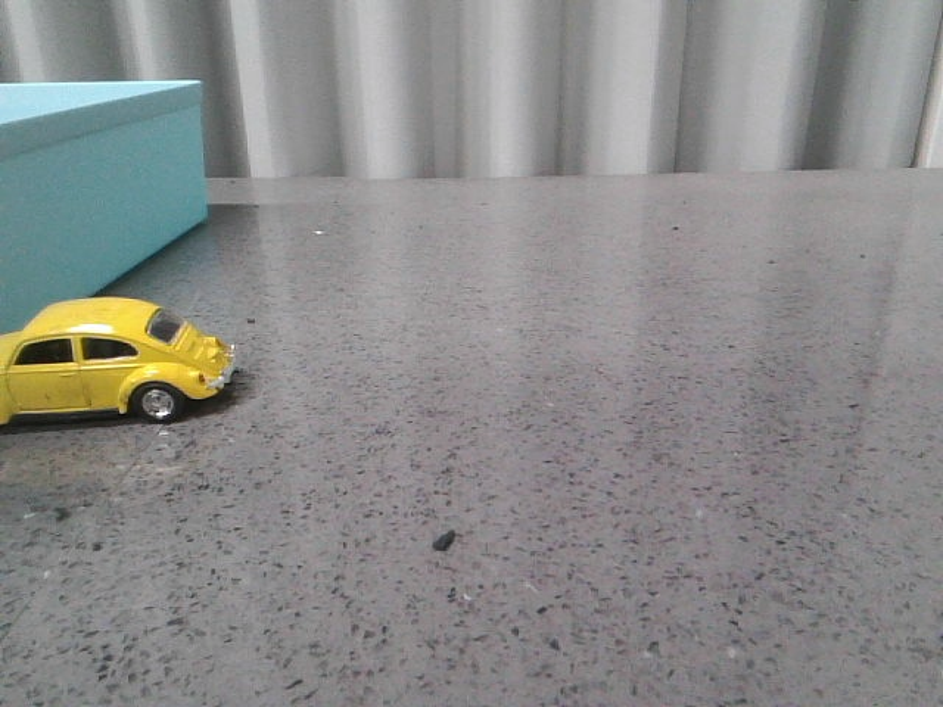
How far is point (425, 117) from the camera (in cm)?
73.8
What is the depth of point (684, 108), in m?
0.775
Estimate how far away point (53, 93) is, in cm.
54.2
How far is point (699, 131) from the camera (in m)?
0.770
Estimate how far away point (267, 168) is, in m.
0.725
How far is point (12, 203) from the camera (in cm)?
32.8
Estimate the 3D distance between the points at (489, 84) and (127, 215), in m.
0.387
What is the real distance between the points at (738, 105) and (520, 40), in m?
0.231
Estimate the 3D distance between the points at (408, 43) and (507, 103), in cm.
10.9
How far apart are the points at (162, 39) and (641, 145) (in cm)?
46.9
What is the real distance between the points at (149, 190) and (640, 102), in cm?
45.3
